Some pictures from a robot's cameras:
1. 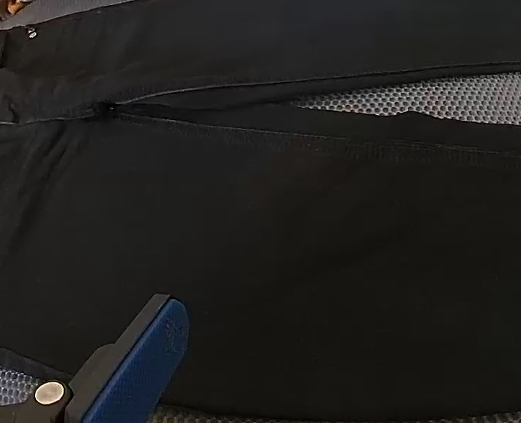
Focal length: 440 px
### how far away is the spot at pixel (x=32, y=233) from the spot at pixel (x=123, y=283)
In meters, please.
0.092 metres

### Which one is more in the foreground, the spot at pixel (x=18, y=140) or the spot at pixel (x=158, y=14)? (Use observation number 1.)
The spot at pixel (x=18, y=140) is the nearer one.

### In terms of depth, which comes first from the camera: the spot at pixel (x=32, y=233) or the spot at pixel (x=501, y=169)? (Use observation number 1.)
The nearer one is the spot at pixel (x=501, y=169).

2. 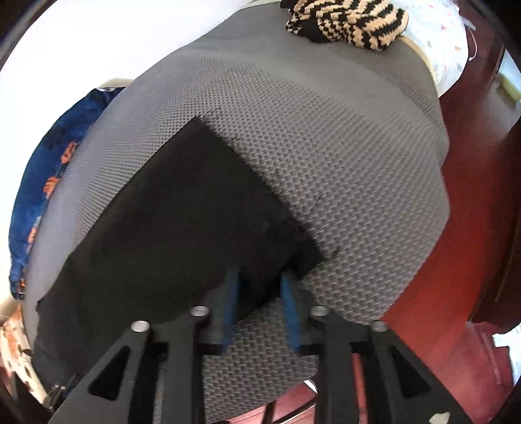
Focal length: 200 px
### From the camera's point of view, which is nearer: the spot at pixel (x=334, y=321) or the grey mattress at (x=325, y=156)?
Going with the spot at pixel (x=334, y=321).

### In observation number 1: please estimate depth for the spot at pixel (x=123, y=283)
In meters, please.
0.252 metres from the camera.

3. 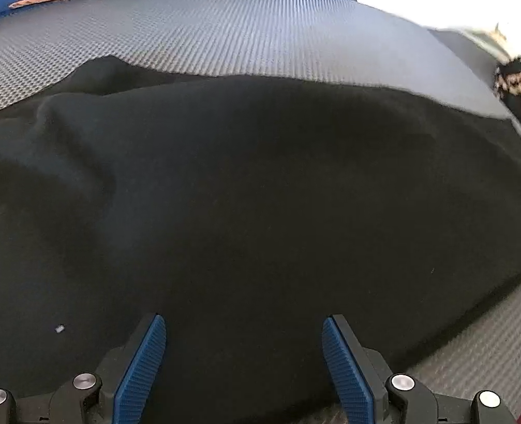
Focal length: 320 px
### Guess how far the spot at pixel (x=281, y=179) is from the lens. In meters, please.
Roughly 0.178 metres.

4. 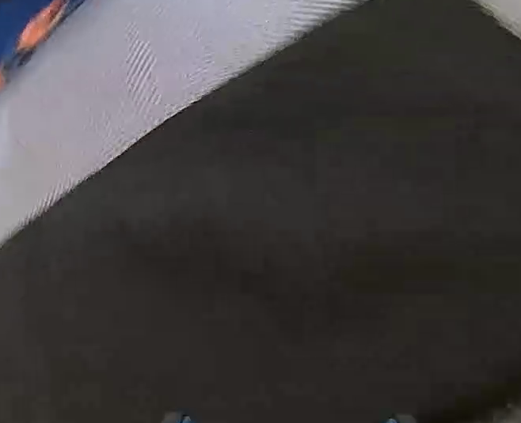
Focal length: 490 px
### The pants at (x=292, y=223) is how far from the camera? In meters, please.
Its depth is about 0.191 metres.

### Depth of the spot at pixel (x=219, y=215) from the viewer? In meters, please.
Somewhere near 0.210 metres.

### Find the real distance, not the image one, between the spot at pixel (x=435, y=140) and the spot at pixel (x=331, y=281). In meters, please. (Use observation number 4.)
About 0.067 metres.

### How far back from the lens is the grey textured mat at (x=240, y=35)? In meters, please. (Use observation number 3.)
Close to 0.283 metres.

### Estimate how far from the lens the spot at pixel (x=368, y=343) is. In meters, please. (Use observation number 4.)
Approximately 0.152 metres.

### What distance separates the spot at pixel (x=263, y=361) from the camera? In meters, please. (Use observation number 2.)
0.123 metres or so.

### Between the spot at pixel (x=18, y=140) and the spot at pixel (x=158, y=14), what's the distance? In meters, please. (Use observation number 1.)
roughly 0.195 metres

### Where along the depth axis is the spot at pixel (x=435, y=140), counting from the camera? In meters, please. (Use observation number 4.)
Depth: 0.177 metres.

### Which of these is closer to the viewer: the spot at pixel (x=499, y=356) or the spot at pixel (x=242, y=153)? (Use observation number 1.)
Closer: the spot at pixel (x=499, y=356)

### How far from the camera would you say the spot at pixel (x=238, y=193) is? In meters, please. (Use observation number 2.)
0.155 metres, roughly.

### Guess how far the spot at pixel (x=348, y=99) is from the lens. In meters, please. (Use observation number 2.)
The camera is 0.164 metres from the spot at pixel (x=348, y=99).

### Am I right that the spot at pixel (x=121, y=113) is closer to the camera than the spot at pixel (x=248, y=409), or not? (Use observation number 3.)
no

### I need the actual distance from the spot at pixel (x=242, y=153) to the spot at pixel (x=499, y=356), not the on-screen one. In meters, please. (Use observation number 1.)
I'd say 0.198 metres.

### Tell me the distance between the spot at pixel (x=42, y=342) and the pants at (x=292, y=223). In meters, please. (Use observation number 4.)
Best guess: 0.145 metres.

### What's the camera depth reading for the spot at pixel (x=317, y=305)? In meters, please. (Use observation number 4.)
The spot at pixel (x=317, y=305) sits about 0.168 metres away.

